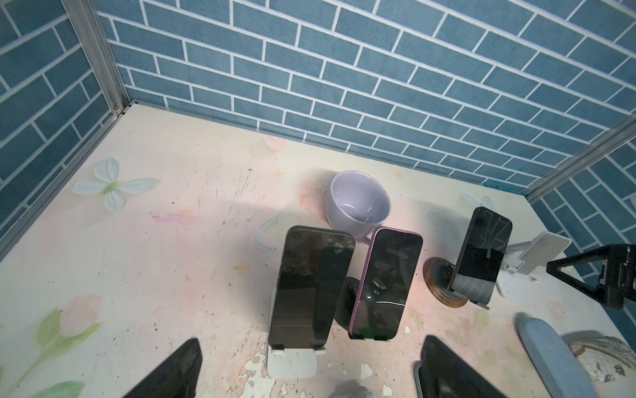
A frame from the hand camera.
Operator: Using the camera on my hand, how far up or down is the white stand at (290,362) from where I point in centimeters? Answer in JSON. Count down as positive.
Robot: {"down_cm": 20.5}
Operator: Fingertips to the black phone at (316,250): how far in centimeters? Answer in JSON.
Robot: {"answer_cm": 13.0}
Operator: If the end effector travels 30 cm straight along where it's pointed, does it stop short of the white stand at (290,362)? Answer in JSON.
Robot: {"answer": false}
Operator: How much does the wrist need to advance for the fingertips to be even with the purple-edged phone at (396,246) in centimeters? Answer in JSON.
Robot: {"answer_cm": 17.7}
